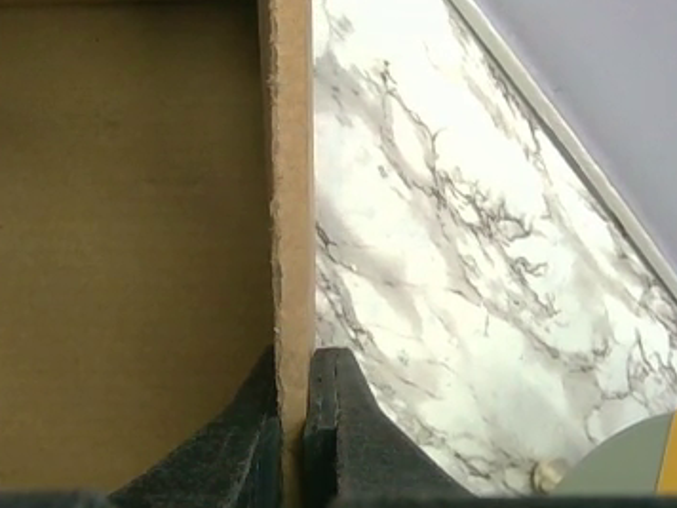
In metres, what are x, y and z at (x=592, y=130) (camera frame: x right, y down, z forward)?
(0.188, -0.091, 0.555)

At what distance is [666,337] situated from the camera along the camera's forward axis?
56.7cm

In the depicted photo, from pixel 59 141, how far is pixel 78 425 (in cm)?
6.4

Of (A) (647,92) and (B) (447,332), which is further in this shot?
(A) (647,92)

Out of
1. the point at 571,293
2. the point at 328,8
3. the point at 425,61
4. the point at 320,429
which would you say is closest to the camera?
the point at 320,429

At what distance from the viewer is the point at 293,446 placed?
10.3 centimetres

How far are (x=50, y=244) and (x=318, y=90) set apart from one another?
0.268 metres

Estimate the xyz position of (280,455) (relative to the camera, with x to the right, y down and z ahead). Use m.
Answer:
(-0.008, 0.026, 0.098)

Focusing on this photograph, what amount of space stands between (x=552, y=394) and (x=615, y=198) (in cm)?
17.5

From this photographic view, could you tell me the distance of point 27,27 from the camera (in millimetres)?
170

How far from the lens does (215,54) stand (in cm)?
17.3

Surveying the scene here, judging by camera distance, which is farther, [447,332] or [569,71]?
[569,71]

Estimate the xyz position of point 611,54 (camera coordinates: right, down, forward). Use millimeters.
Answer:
(185, -135, 508)

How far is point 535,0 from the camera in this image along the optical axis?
509mm

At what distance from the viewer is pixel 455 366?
1.413 feet

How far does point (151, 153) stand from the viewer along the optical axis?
17.1 cm

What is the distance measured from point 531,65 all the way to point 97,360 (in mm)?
445

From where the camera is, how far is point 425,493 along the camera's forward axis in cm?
7.6

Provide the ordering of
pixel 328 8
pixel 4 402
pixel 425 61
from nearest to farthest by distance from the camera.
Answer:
1. pixel 4 402
2. pixel 328 8
3. pixel 425 61

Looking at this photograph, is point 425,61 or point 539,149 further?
point 539,149

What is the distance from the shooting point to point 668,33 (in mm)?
479

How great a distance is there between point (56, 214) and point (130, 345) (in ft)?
0.112

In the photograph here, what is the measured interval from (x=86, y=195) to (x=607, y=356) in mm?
434
